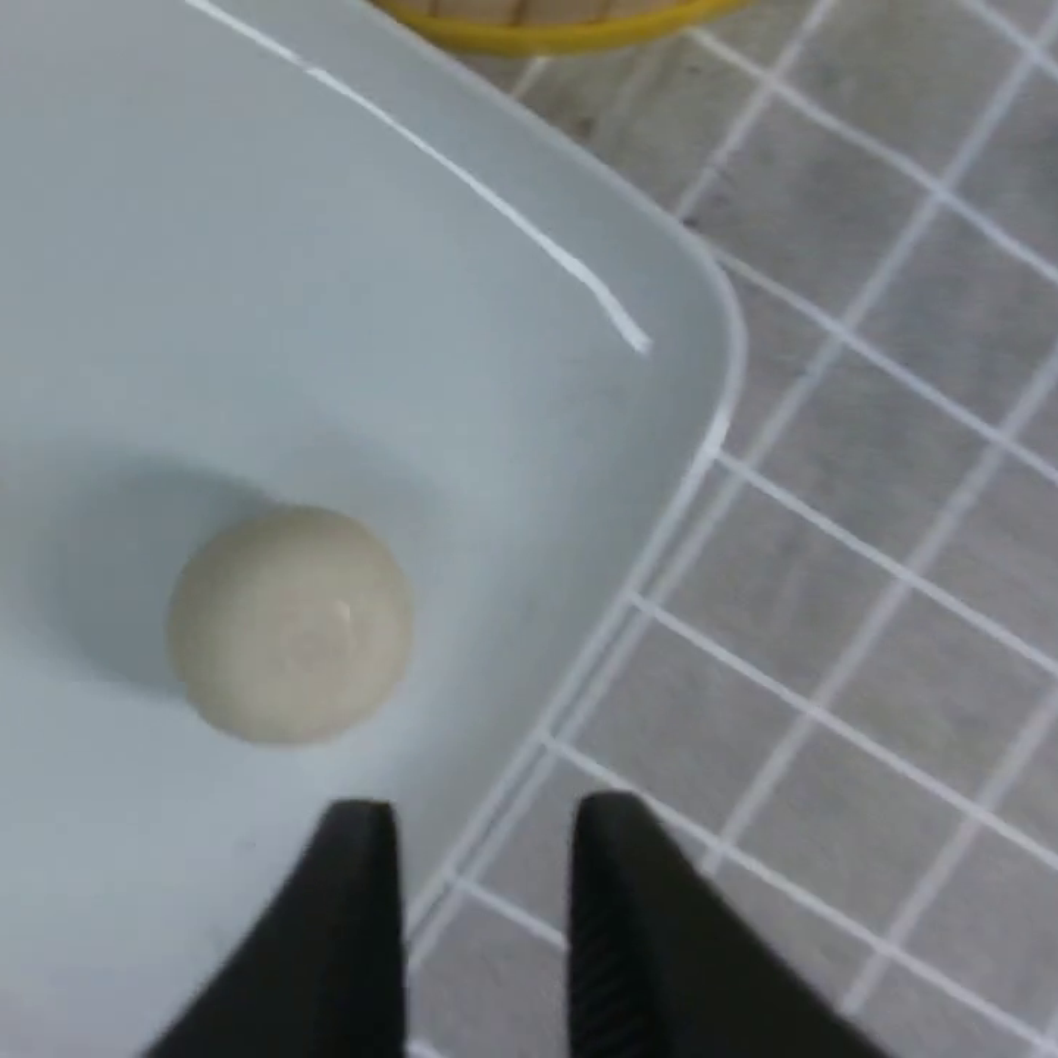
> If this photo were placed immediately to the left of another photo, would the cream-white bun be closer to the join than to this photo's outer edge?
no
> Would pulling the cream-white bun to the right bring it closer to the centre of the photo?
yes
